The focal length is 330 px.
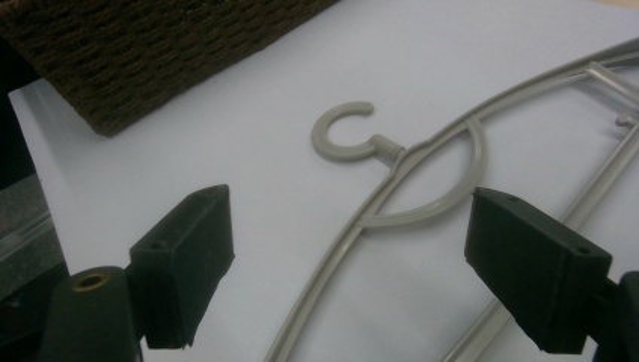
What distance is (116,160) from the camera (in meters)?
0.294

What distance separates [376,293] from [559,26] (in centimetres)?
30.1

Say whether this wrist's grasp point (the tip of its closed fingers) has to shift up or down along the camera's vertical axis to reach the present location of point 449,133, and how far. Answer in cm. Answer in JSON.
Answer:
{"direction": "up", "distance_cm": 4.3}

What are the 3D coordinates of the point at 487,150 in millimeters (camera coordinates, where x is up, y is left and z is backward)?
(22, -114, -220)

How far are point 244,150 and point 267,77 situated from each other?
0.322 feet

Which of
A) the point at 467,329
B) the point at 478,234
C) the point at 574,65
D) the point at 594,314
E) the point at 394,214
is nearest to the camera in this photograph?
the point at 594,314

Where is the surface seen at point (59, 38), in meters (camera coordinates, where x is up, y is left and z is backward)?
(0.113, 0.204, -0.255)

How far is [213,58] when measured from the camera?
0.338 meters

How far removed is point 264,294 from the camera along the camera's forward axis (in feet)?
0.635

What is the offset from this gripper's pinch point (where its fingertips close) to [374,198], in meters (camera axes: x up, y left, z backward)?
(-0.002, -0.028, -0.102)

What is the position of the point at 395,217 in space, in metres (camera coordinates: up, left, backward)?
(-0.022, -0.047, -0.199)

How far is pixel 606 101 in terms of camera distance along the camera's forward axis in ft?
0.770

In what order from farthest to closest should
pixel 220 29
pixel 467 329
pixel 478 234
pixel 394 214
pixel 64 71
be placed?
pixel 220 29 > pixel 64 71 > pixel 394 214 > pixel 467 329 > pixel 478 234

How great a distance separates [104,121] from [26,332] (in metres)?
0.193

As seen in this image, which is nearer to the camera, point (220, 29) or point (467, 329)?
point (467, 329)

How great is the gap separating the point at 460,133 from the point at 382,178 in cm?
6.9

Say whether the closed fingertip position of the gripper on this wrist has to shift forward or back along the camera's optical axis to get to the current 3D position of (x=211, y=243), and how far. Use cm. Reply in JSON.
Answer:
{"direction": "back", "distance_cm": 2.9}

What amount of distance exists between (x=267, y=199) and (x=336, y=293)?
0.280 feet

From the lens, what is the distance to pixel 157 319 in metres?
0.067

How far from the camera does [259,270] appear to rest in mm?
204

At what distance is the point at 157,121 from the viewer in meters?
0.320

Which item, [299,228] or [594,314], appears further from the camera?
[299,228]

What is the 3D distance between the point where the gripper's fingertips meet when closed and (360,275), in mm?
92

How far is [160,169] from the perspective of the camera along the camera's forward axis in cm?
27.6

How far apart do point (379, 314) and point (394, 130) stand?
13.9 centimetres

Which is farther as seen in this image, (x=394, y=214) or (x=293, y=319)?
(x=394, y=214)

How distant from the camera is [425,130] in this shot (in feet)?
0.819
